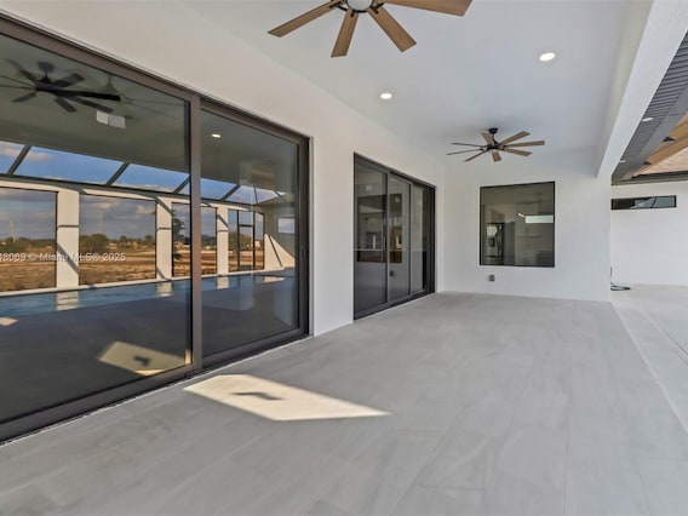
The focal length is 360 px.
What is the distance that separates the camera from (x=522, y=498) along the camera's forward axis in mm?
1514

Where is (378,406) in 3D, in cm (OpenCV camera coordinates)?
(24, 101, 242)

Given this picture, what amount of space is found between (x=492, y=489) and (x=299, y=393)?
1.46 meters

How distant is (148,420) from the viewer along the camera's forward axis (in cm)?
226

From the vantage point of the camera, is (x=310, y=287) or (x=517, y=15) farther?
(x=310, y=287)

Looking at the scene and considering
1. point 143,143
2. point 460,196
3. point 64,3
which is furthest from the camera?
point 460,196

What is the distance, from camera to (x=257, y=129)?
364 cm

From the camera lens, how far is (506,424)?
2147mm

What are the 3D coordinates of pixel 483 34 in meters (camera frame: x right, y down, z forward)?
(1.25, -1.99, 3.14)

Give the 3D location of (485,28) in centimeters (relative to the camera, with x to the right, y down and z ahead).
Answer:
(123, -199, 305)

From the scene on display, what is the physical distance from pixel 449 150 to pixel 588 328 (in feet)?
13.2

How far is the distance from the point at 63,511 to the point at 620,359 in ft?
13.9

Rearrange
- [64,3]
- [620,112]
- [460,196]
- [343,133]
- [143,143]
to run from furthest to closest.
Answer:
1. [460,196]
2. [343,133]
3. [620,112]
4. [143,143]
5. [64,3]

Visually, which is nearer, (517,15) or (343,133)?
(517,15)

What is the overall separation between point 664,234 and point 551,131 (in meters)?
6.60

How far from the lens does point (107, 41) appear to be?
239cm

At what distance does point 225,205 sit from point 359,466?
2499 mm

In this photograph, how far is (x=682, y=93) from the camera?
3.46 metres

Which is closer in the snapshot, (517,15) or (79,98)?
(79,98)

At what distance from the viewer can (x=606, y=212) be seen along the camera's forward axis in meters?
6.67

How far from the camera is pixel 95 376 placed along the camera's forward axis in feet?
8.26

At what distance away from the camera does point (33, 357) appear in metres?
2.45

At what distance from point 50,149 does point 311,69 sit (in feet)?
8.36
